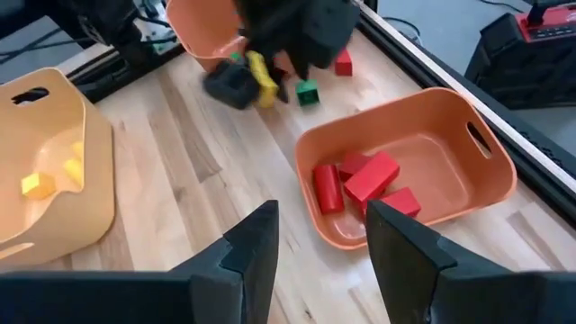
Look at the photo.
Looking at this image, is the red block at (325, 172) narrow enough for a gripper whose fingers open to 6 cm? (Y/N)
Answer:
Y.
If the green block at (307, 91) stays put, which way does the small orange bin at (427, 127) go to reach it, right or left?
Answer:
left
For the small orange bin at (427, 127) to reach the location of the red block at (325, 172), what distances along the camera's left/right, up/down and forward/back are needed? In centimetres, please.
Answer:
left: 13.6, then down: 5.9, then back: 1.5
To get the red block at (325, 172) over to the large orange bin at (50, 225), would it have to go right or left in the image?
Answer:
left
